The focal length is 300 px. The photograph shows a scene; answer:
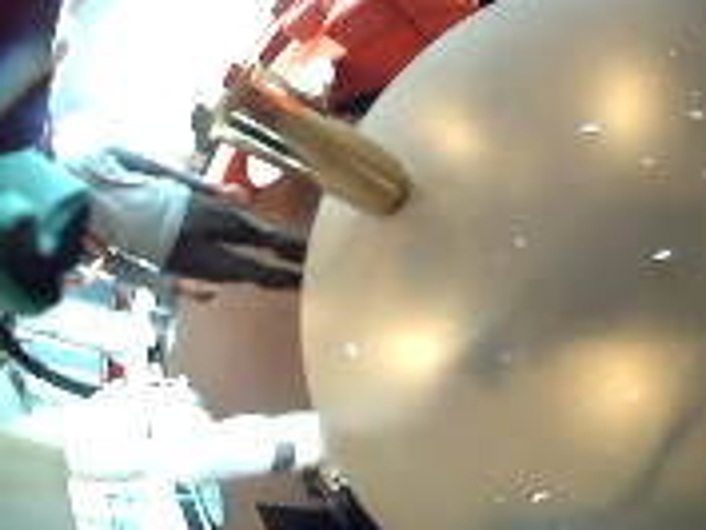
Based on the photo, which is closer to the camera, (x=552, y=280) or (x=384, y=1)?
(x=552, y=280)

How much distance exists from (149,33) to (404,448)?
5314mm

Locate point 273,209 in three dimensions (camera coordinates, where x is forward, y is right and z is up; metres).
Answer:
(2.570, -0.708, 0.477)

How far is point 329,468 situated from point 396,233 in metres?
0.45

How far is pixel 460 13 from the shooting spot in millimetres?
961

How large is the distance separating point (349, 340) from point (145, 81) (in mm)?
5075

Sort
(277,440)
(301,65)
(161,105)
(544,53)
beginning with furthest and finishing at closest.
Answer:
(161,105), (301,65), (277,440), (544,53)

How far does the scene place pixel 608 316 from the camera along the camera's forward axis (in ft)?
0.72

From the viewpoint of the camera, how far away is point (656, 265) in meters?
0.19

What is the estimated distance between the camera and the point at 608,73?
231mm

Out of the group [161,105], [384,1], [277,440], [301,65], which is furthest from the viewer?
[161,105]

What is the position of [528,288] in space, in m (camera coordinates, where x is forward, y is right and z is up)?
(0.286, 0.184, -0.030)

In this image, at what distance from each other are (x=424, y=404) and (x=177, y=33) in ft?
17.19

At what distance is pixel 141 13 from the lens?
2.76 metres

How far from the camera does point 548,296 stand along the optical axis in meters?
0.27

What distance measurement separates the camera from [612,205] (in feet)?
0.75

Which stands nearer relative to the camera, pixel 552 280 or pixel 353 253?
pixel 552 280

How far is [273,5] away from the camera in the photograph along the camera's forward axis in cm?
329.1

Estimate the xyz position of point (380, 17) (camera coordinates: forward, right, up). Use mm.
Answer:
(1197, 117, 1245)

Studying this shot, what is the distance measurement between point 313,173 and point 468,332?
0.880 ft

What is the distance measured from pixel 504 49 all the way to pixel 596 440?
0.52m

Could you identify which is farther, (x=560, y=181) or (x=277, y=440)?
(x=277, y=440)

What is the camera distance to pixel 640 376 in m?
0.19
